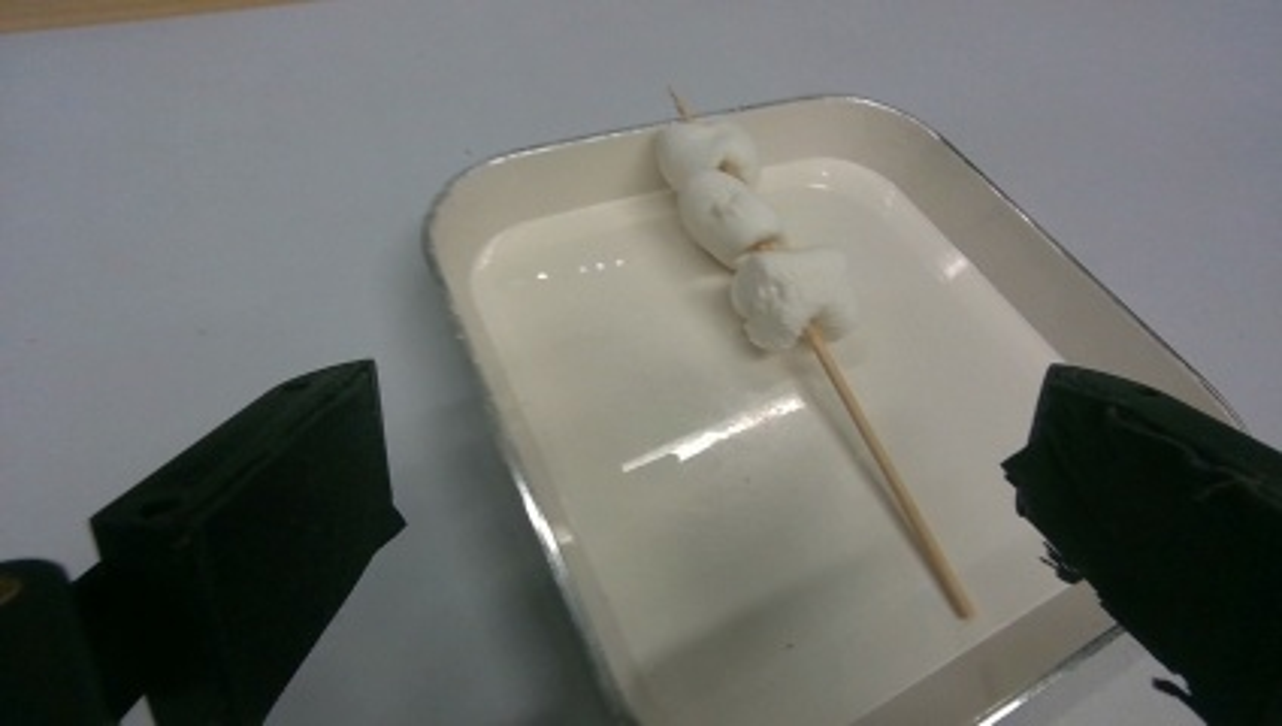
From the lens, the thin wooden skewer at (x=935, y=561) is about 5.3 inches away.
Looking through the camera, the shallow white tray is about 4.9 inches away.
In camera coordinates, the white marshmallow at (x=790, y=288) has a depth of 6.0 inches.
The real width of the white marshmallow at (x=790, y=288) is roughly 1.1 inches.
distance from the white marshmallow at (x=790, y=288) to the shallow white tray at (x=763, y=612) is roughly 2.8 inches
